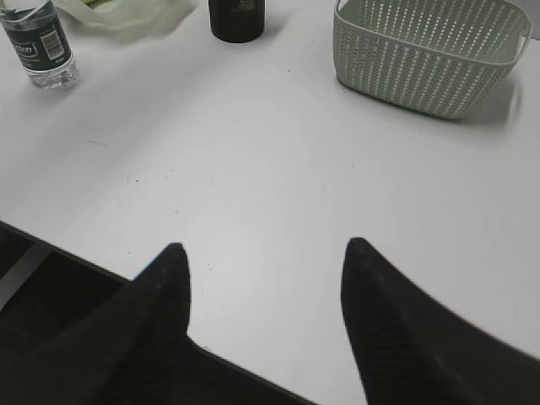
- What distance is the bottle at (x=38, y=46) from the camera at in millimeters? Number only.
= 467
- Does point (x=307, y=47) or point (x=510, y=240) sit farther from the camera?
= point (x=307, y=47)
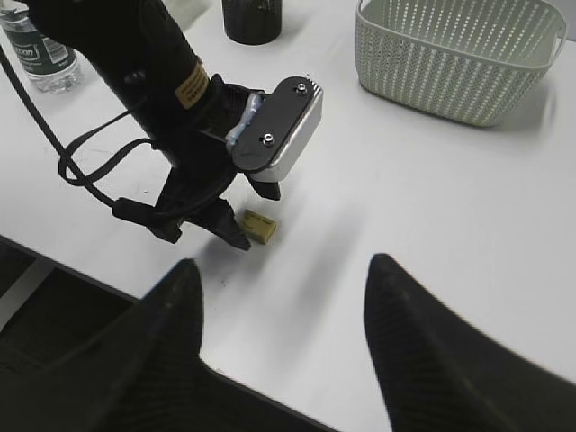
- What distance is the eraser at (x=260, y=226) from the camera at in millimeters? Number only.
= 382
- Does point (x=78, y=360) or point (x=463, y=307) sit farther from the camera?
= point (x=463, y=307)
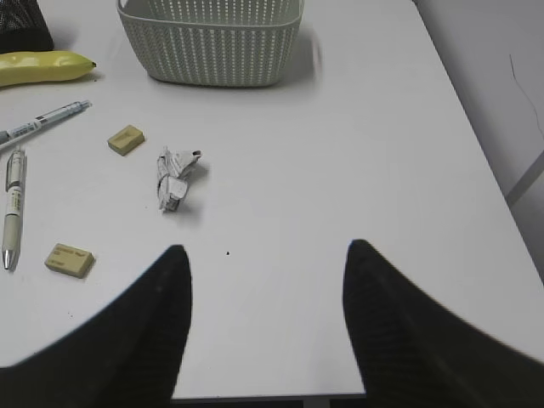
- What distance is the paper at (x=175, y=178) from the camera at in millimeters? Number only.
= 388
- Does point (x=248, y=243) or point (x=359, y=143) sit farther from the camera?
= point (x=359, y=143)
